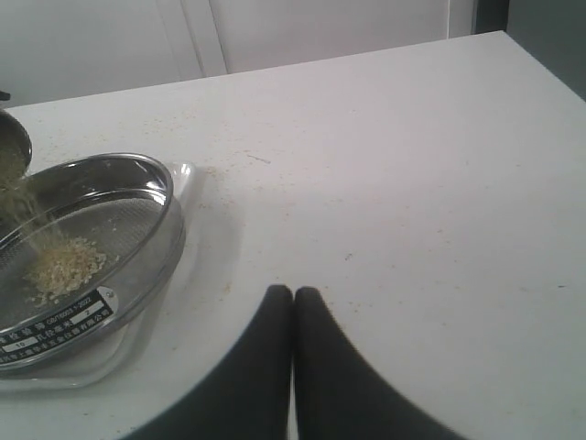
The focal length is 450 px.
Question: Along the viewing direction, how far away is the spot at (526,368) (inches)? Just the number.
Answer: 9.7

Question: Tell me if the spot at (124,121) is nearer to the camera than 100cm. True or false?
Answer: True

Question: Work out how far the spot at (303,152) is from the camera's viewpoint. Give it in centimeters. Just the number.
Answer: 46.3

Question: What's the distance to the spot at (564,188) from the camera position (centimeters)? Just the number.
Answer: 35.4

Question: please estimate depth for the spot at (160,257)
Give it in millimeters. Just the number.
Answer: 322

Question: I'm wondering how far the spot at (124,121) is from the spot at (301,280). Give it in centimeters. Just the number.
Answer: 39.6

